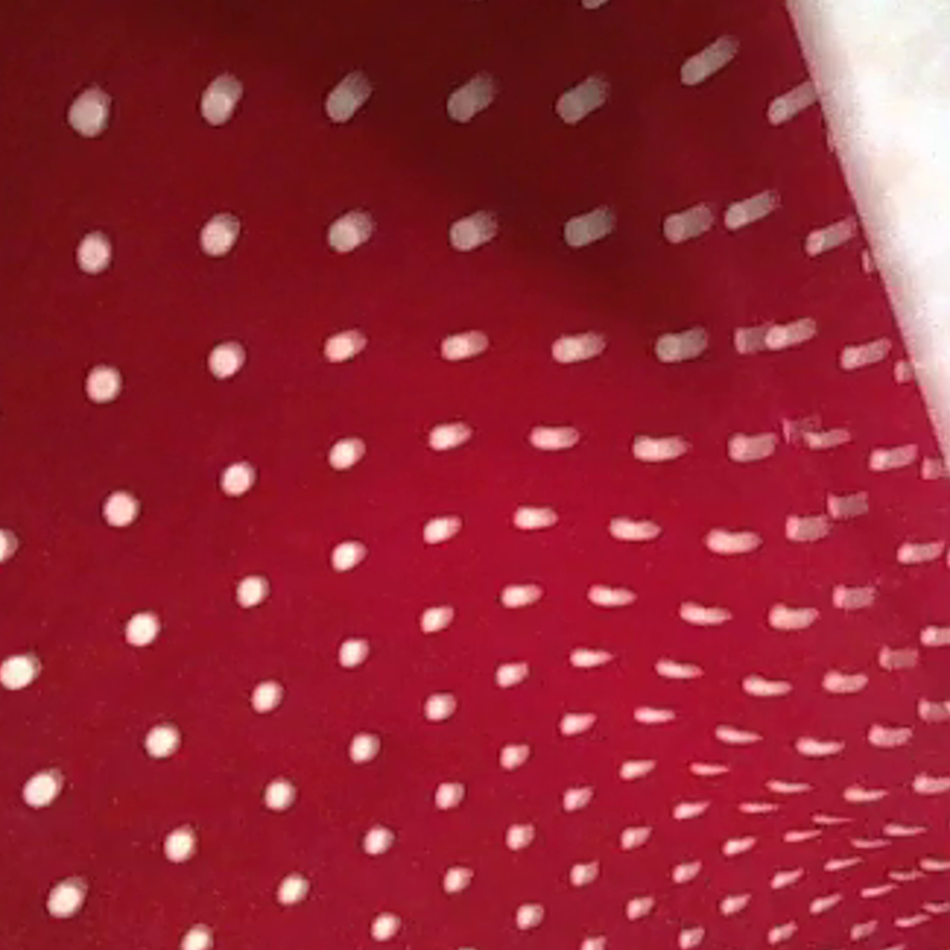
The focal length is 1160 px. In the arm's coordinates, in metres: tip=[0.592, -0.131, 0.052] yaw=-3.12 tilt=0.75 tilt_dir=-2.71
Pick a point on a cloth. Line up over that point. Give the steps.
Cloth: pixel (267, 393)
Where the gripper would land: (216, 681)
Error right in the picture ≈ 0.006 m
Error up in the picture ≈ 0.029 m
Picture right, in the arm's axes = (cos(yaw), sin(yaw)) = (cos(-3.12), sin(-3.12)) = (-1.000, -0.022)
Picture up, in the arm's axes = (-sin(yaw), cos(yaw)) = (0.022, -1.000)
Move = error right * picture right + error up * picture up = 0.006 * (-1.000, -0.022) + 0.029 * (0.022, -1.000) = (-0.005, -0.029) m
Target = tip + move = (0.592, -0.131) + (-0.005, -0.029) = (0.587, -0.160) m
Length of the move = sqrt((-0.005)^2 + (-0.029)^2) = 0.029 m
Lined up already (within 0.02 m)? 0.029 >= 0.02, so no
